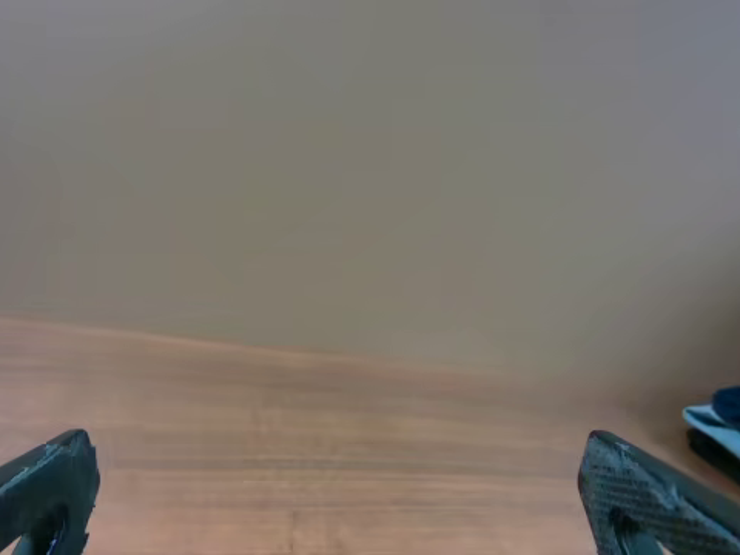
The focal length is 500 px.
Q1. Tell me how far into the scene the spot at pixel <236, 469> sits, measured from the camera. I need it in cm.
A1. 42.2 cm.

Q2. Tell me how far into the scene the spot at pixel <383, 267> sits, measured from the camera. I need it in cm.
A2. 65.0 cm.

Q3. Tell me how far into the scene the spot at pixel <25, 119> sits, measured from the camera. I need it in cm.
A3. 49.6 cm.

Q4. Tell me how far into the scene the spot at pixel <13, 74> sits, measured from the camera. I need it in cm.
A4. 47.9 cm.

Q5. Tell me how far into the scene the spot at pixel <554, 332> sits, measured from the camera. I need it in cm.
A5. 75.0 cm.

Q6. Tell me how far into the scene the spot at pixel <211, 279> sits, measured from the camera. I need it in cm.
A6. 60.3 cm.

